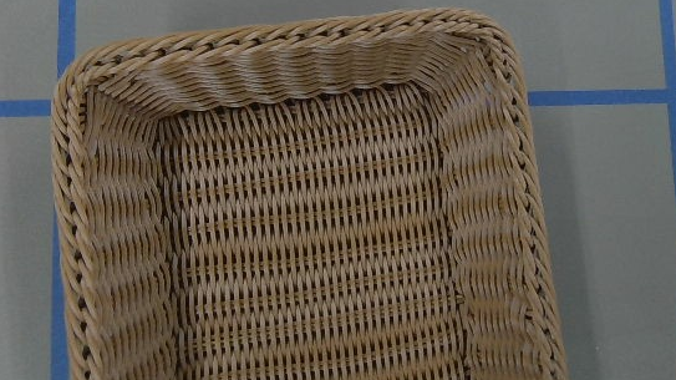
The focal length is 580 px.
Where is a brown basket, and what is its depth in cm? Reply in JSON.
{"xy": [299, 207], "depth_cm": 35.3}
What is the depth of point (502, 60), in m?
0.320
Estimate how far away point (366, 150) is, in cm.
36.2
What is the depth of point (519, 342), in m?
0.323
